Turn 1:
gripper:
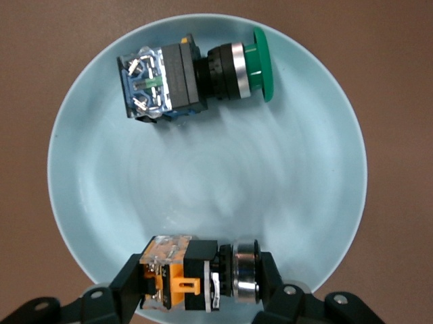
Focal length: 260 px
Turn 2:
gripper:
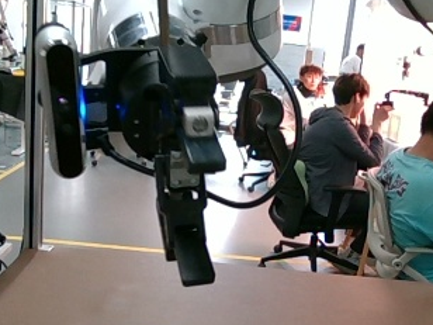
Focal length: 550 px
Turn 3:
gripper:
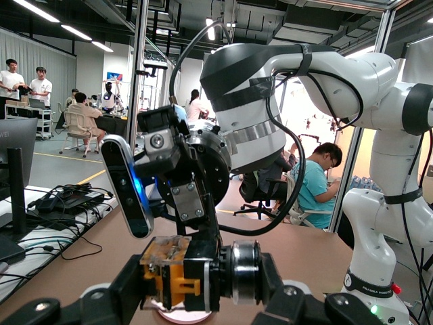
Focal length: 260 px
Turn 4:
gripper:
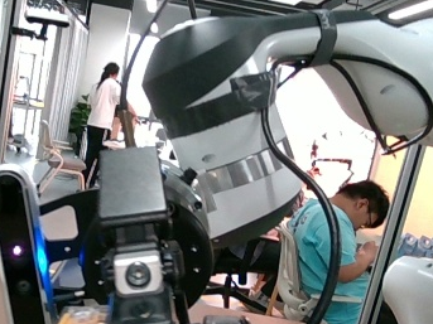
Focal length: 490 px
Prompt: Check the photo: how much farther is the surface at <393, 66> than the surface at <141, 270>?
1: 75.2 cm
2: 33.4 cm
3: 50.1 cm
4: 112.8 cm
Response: 2: 33.4 cm

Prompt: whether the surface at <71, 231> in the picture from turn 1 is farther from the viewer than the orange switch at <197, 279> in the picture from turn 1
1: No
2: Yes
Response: 2: Yes

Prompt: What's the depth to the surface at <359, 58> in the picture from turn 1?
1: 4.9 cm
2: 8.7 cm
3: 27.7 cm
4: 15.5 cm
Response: 4: 15.5 cm

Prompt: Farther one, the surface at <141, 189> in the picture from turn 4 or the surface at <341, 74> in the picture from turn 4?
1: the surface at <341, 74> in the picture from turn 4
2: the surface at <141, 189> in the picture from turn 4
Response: 1: the surface at <341, 74> in the picture from turn 4

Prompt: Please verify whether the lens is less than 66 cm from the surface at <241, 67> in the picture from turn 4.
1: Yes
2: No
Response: 1: Yes

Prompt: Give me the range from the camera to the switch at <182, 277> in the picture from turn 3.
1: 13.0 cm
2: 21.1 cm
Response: 1: 13.0 cm

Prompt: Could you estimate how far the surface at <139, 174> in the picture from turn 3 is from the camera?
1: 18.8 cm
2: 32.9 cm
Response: 1: 18.8 cm

